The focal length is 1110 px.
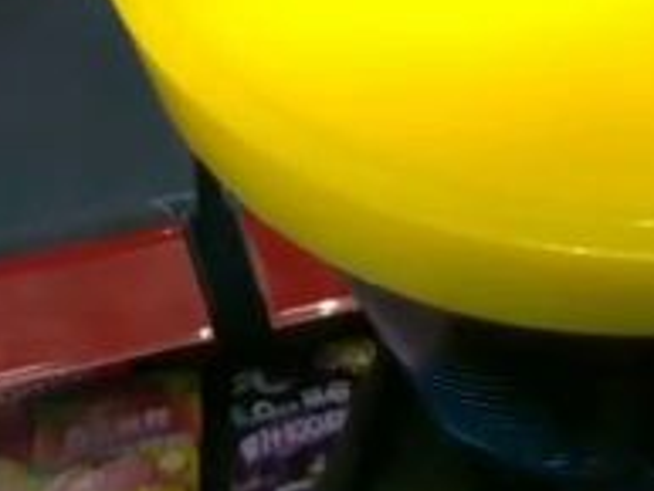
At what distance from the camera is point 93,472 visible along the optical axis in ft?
2.522

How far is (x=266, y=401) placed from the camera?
31.41 inches

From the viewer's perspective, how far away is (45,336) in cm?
37.1

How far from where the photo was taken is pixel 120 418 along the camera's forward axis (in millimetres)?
810

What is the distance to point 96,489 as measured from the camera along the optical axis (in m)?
0.754

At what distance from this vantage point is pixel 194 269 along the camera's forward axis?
1.204 feet

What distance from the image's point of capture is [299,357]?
809mm
